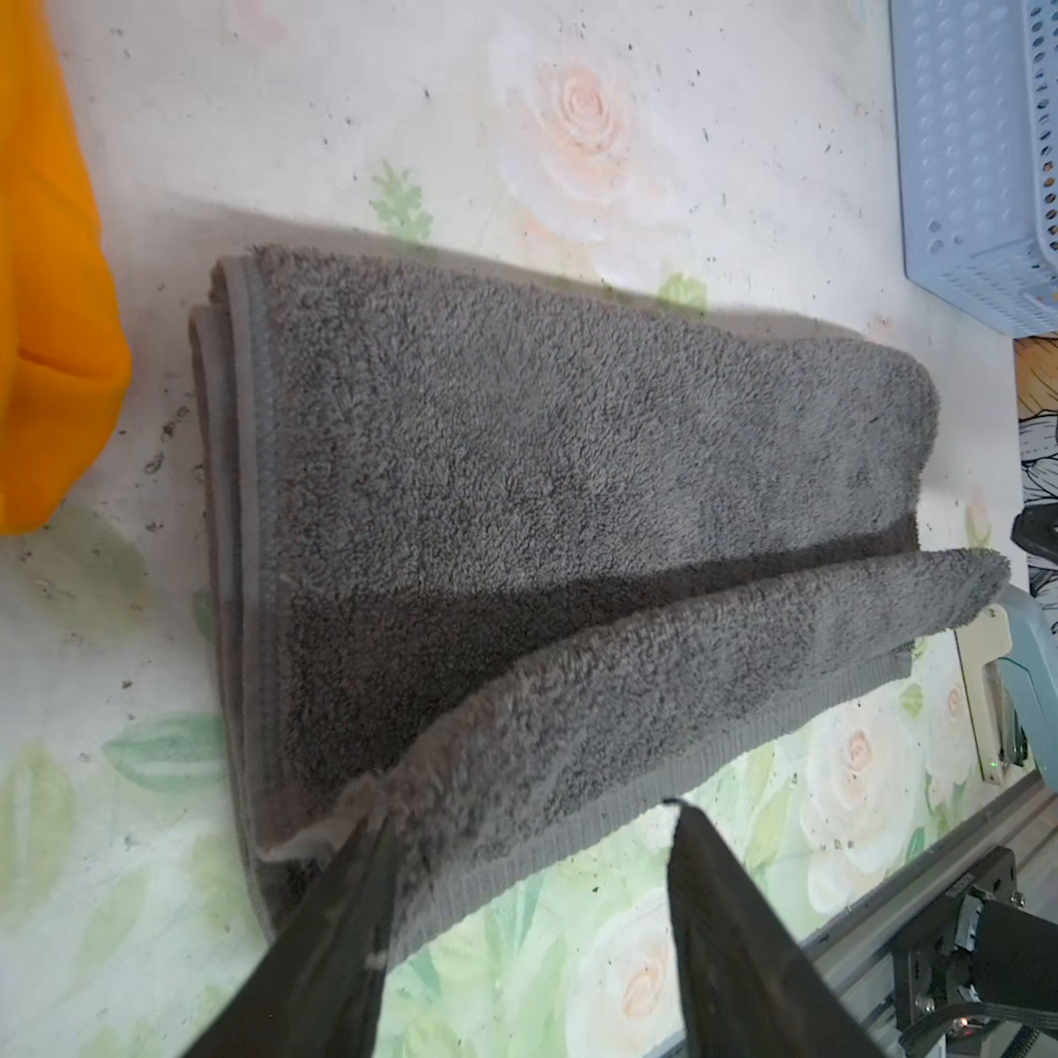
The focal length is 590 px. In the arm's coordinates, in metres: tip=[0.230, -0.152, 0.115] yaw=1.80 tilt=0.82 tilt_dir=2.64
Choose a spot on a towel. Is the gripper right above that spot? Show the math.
Towel: pixel (566, 560)
Where the gripper would land: (358, 744)
Offset right in the picture ~ 0.066 m
Offset up in the picture ~ 0.045 m
Picture right, in the arm's axes = (cos(yaw), sin(yaw)) = (cos(1.80), sin(1.80)) = (-0.227, 0.974)
Picture up, in the arm's axes = (-sin(yaw), cos(yaw)) = (-0.974, -0.227)
Move = offset right * picture right + offset up * picture up = 0.066 * (-0.227, 0.974) + 0.045 * (-0.974, -0.227) = (-0.059, 0.054) m
Goal = tip + move = (0.230, -0.152) + (-0.059, 0.054) = (0.171, -0.098) m
Length of the move = sqrt((-0.059)**2 + 0.054**2) = 0.080 m
Lined up (within 0.02 m)? 0.080 >= 0.02, so no
